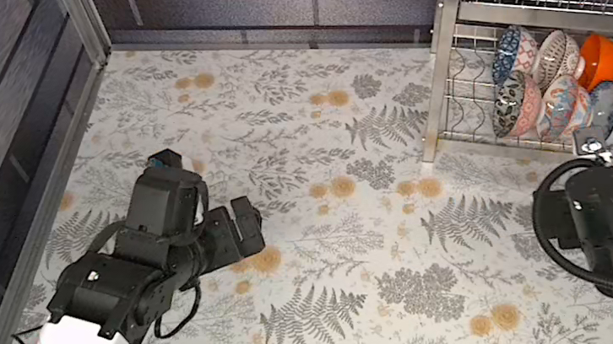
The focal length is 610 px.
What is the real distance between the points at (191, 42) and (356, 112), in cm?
39.9
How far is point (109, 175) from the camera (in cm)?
104.6
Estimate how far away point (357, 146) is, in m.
1.085
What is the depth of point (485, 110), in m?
1.095
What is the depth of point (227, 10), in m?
1.208
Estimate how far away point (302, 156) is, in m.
1.071
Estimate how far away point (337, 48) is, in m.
1.239
